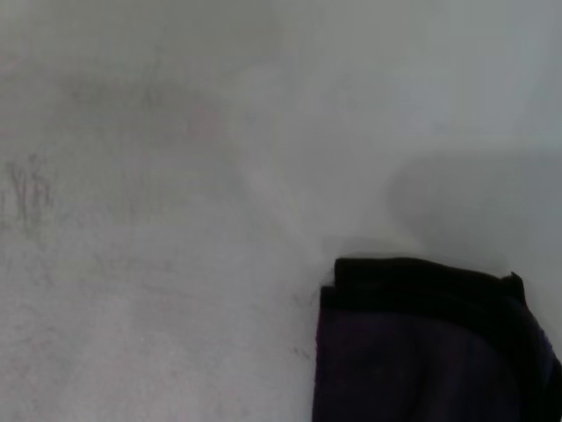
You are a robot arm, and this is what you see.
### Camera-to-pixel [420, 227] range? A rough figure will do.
Approximately 0.25 meters.

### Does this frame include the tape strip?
No.

